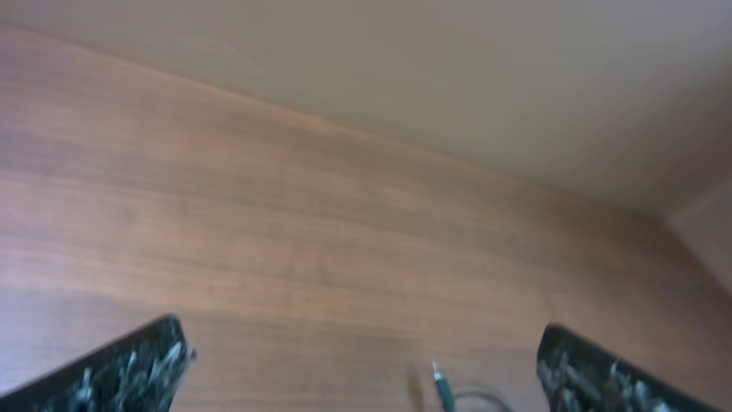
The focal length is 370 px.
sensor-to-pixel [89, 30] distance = 20.2 inches
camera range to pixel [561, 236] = 26.4 inches
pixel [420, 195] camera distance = 23.2 inches
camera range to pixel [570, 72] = 24.5 inches
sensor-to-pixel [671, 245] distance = 33.1 inches
